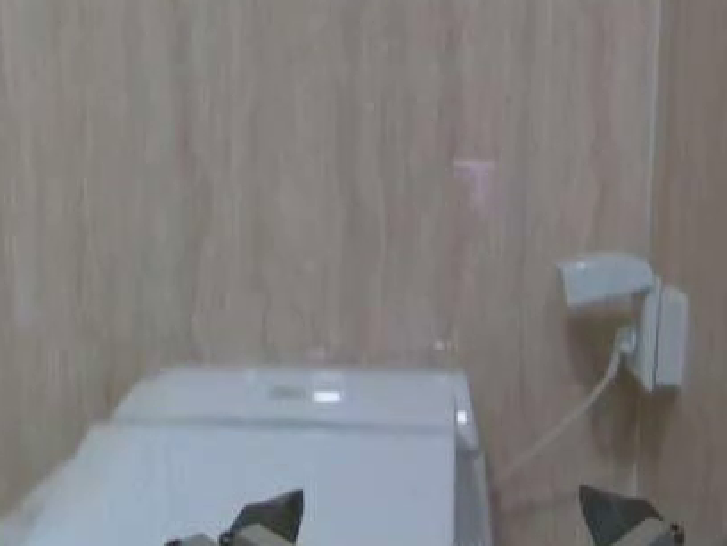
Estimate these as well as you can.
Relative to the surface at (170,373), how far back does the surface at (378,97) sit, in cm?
13.1 cm
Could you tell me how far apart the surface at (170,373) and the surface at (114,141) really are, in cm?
34.2 cm
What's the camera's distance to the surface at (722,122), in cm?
61.8 cm
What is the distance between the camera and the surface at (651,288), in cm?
69.5 cm
